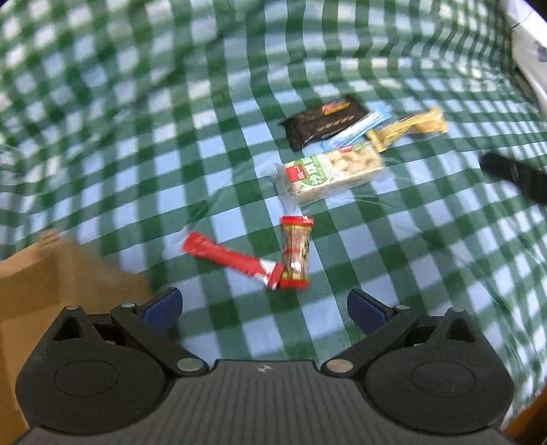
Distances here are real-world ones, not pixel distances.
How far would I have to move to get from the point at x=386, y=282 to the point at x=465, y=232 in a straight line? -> 4.9 inches
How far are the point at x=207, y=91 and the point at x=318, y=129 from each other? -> 6.6 inches
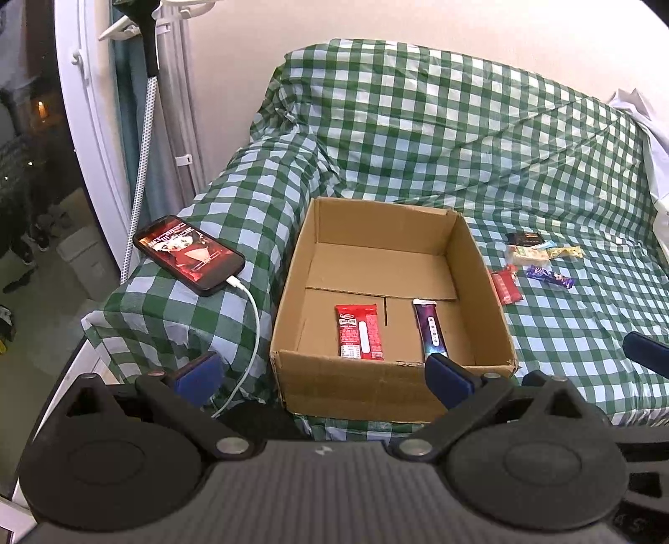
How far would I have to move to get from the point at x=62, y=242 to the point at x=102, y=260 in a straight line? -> 8.5 inches
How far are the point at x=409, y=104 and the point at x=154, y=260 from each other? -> 27.4 inches
